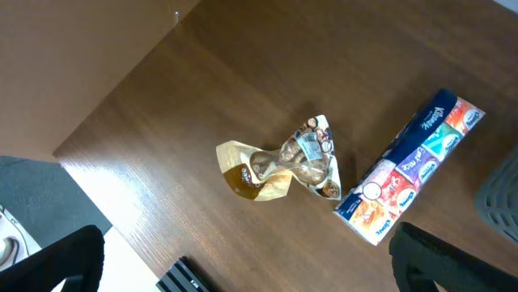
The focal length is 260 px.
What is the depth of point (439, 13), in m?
0.506
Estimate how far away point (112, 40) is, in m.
0.483
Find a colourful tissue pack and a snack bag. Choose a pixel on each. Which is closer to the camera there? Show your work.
Colourful tissue pack: at (378, 199), depth ≈ 39.3 cm
Snack bag: at (260, 170), depth ≈ 43.7 cm
Comparison: 39.3 < 43.7
Closer: colourful tissue pack
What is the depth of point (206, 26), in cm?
56.6
